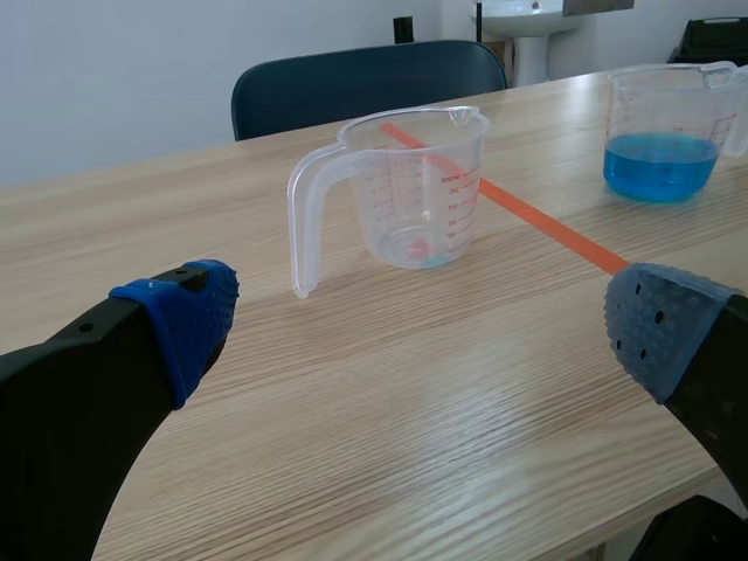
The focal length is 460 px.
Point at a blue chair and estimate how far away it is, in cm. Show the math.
Position in the image: (364, 82)
Edge pixels: (231, 105), (495, 54)
Span in the image = √((495 - 231)² + (105 - 54)²) = 269 px
Physical span ≈ 41.6 cm
Depth = focal length · physical span / span in the image = 460 · 41.6 / 269 = 71.1 cm
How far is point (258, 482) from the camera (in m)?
0.185
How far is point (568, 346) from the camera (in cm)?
23.5
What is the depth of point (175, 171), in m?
0.531
